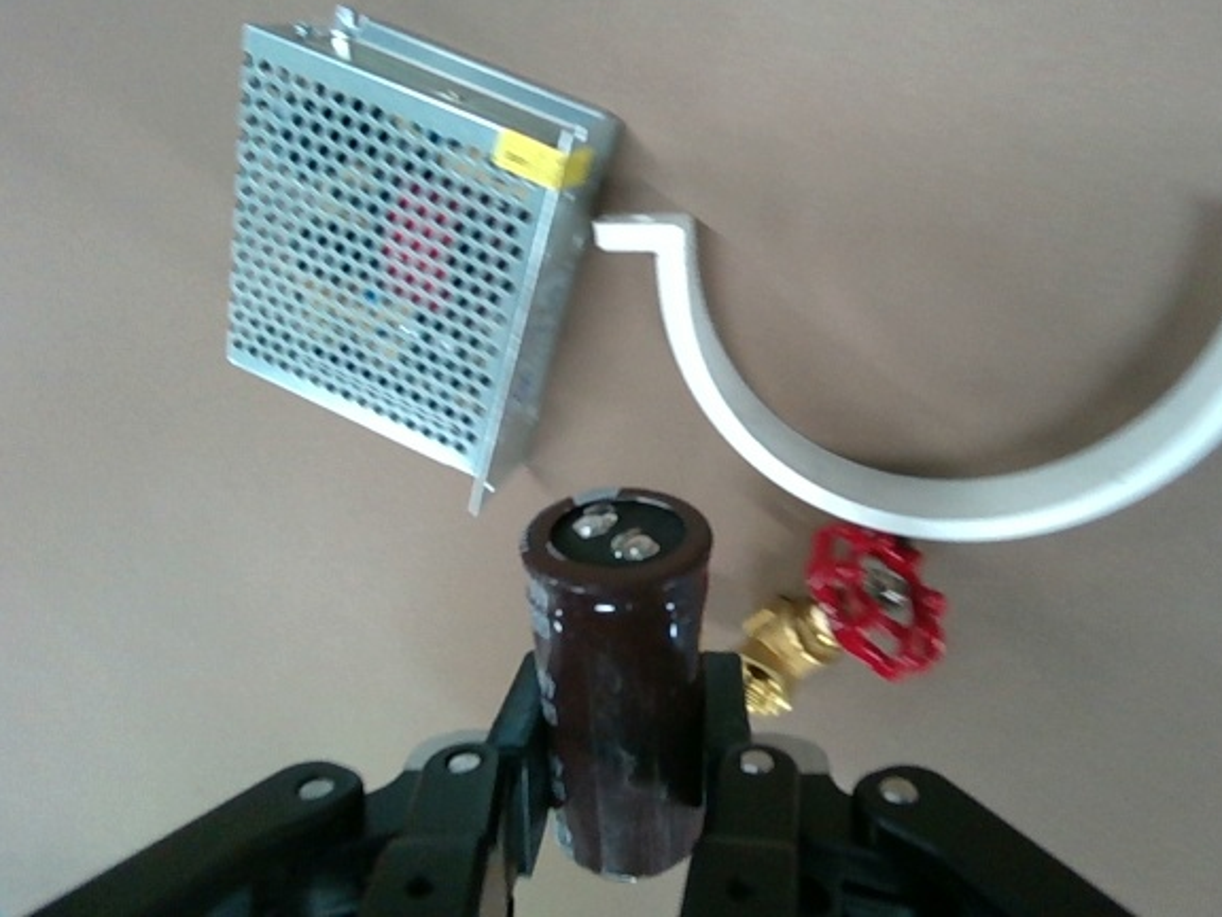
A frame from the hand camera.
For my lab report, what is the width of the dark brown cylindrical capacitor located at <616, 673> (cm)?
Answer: ~2.6 centimetres
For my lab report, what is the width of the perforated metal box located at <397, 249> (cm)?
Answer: ~10.2 centimetres
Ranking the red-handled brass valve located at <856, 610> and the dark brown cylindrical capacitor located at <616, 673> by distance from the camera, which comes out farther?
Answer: The red-handled brass valve
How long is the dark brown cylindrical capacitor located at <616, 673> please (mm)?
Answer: ~64 millimetres
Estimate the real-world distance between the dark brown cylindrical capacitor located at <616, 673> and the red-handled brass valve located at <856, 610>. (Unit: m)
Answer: ~0.136 metres
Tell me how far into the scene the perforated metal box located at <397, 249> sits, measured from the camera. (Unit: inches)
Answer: ~9.4 inches
